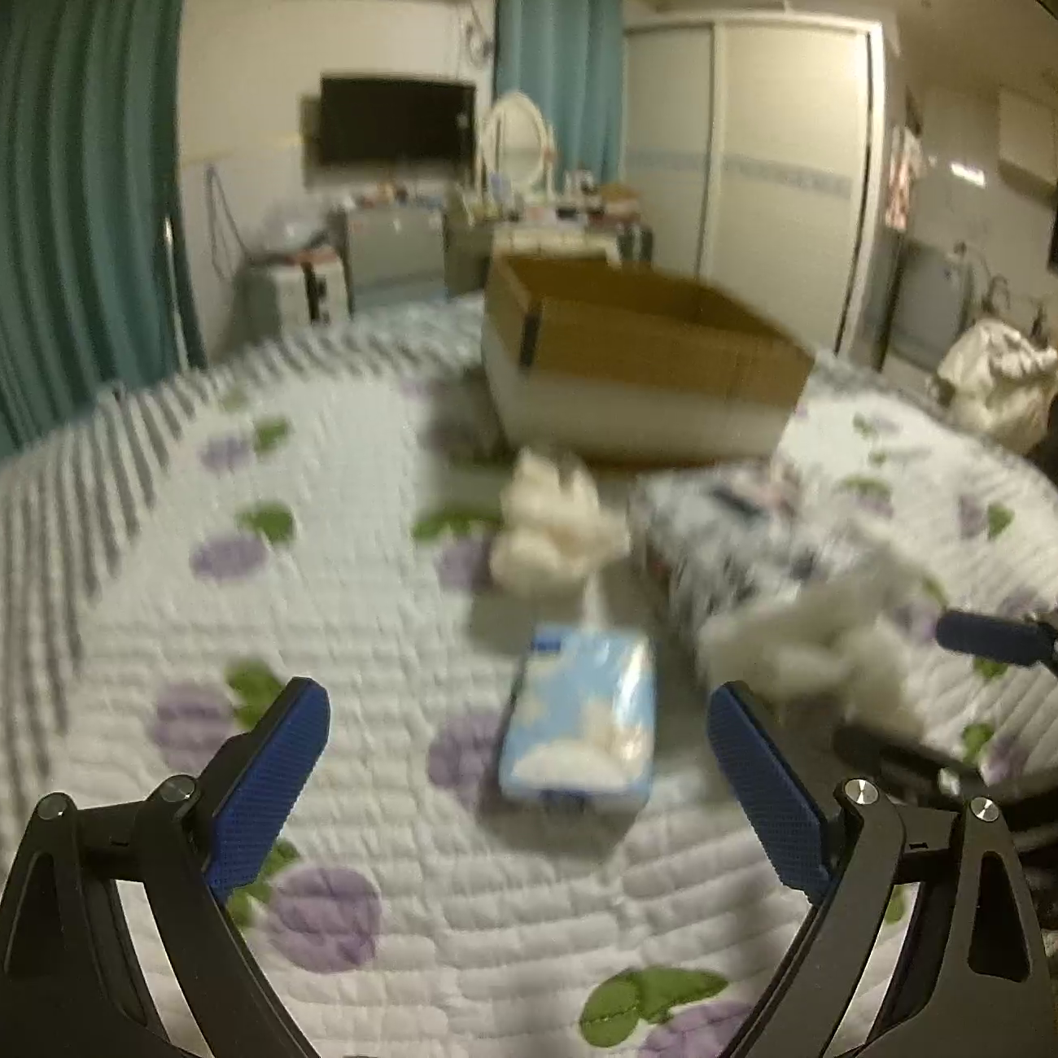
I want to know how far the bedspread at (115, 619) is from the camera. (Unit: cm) Its depth is about 20.5 centimetres.
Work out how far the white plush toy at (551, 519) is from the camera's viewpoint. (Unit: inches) Close to 8.9 inches.
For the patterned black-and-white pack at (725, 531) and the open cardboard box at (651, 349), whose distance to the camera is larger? That's the open cardboard box.
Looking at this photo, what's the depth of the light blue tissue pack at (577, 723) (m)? Roughly 0.168 metres from the viewpoint.
